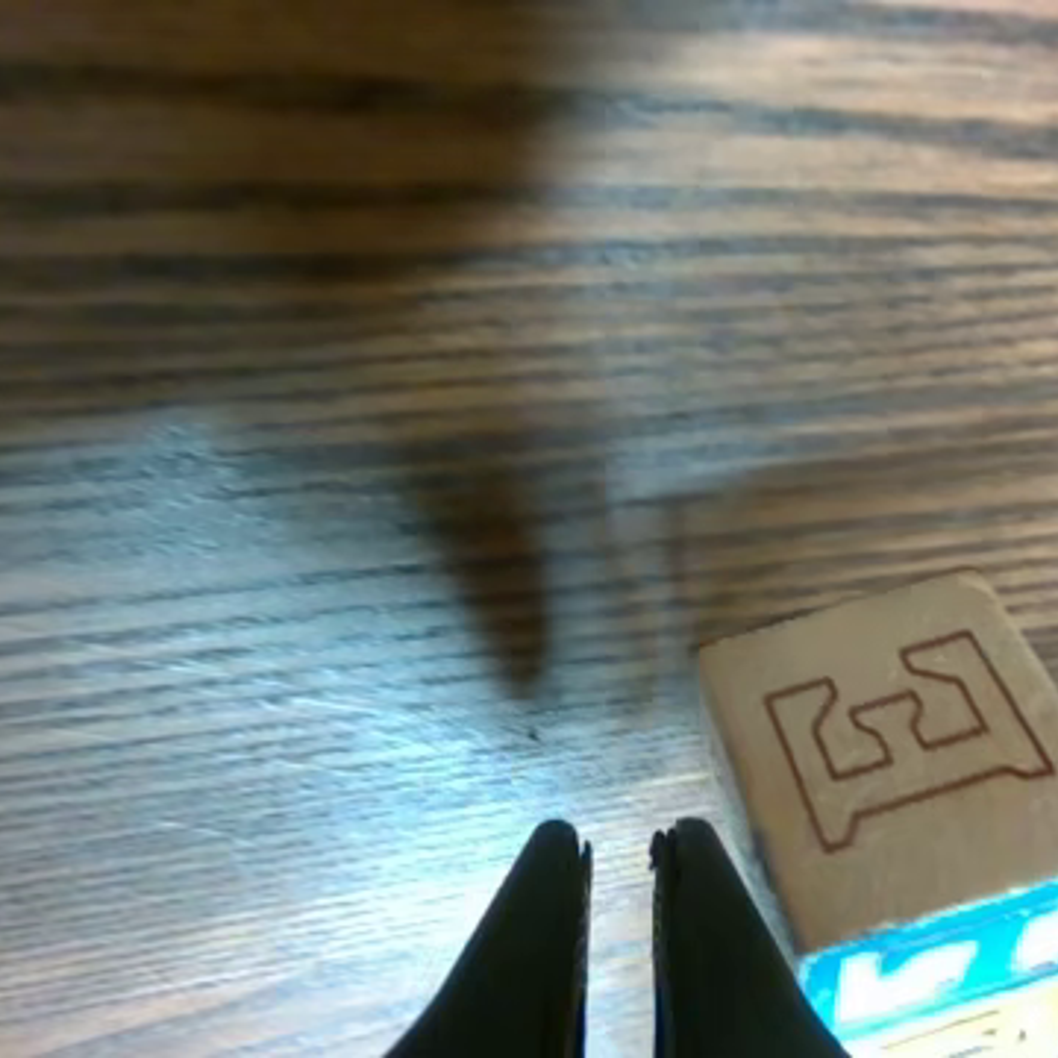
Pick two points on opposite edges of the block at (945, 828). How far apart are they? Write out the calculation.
Actual size ≈ 3.8 cm
Opposite edges: (867, 597), (999, 987)
Size in the image = √((999 - 867)² + (987 - 597)²) = 412 px
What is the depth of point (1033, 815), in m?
0.079
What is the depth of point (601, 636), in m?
0.089
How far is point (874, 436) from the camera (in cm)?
7.8
